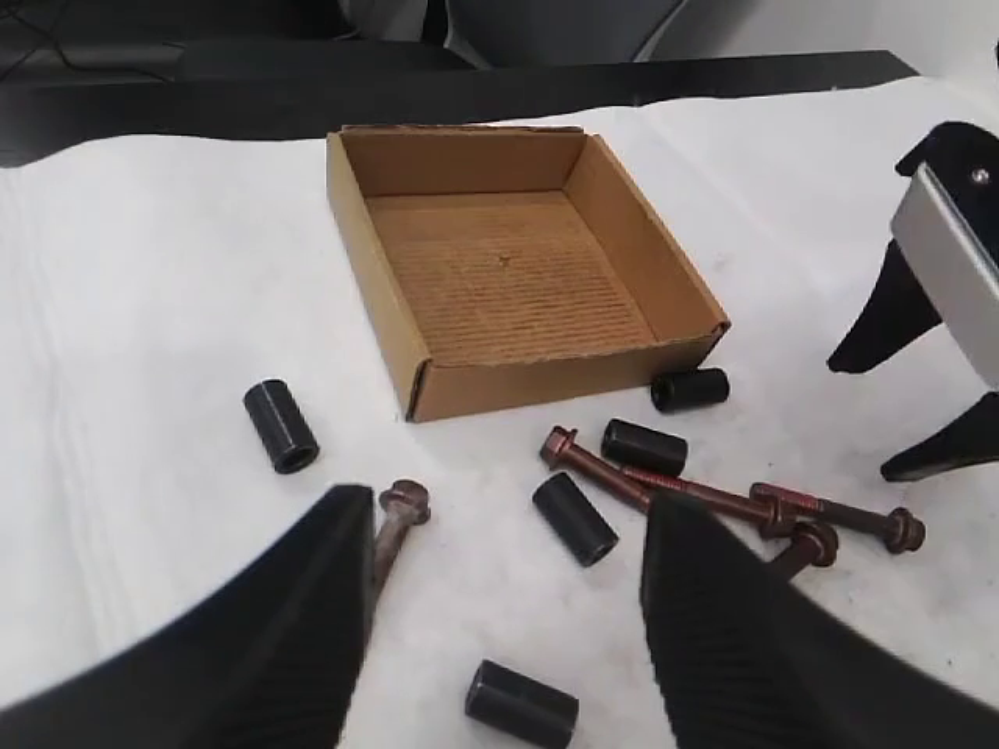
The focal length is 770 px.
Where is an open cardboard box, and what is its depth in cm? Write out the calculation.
Location: (515, 280)
Edge pixels: (357, 279), (666, 228)
Span in the image = √((666 - 357)² + (279 - 228)²) = 313 px
Real span ≈ 15.9 cm
Depth = focal length × real span / span in the image = 770 × 15.9 / 313 = 39.1 cm
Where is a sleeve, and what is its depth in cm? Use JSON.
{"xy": [525, 702], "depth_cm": 24.4}
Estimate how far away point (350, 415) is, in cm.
31.7
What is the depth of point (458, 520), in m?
0.298
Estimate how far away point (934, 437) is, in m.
0.300
